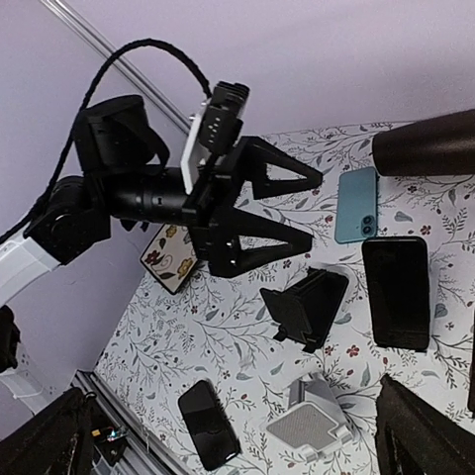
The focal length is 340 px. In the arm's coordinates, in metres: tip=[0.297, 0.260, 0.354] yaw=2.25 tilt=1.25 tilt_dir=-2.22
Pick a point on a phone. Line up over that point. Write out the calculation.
Phone: pixel (215, 440)
Where the gripper would land: (412, 438)
Gap right in the image: about -0.285 m
Gap up in the image: about 0.045 m
Image right, in the arm's axes = (cos(yaw), sin(yaw)) = (cos(2.25), sin(2.25)) = (-0.628, 0.778)
Image up, in the arm's axes = (-sin(yaw), cos(yaw)) = (-0.778, -0.628)
Move = gap right * image right + gap up * image up = -0.285 * (-0.628, 0.778) + 0.045 * (-0.778, -0.628) = (0.144, -0.250) m
Goal = tip + move = (0.297, 0.260) + (0.144, -0.250) = (0.441, 0.010) m
Length of the move = sqrt(0.144^2 + (-0.250)^2) = 0.289 m
Lined up before moving (within 0.02 m)? 0.289 >= 0.02, so no
